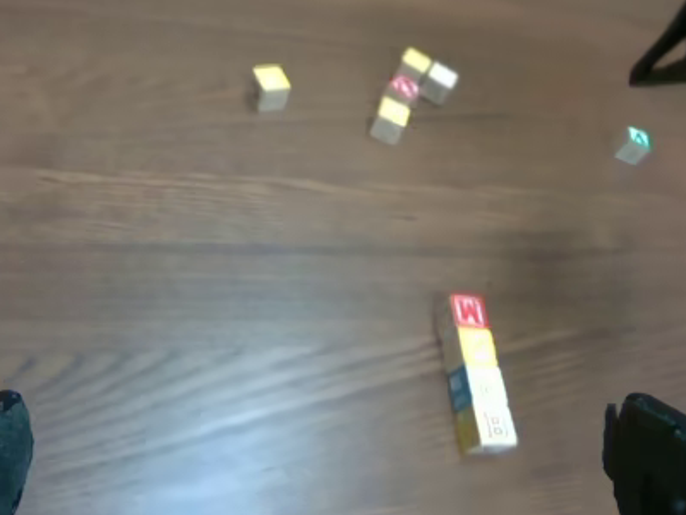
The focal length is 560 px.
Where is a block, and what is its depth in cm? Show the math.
Pixel: (273, 86)
Edges: (271, 63), (275, 110)
Span in pixels = √((275 − 271)² + (110 − 63)²) = 47 px
True span ≈ 4.5 cm
Depth = focal length × true span ÷ span in pixels = 560 × 4.5 ÷ 47 = 53.6 cm
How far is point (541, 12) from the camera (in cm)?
84.9
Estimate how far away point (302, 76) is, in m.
0.610
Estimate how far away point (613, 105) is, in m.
0.757
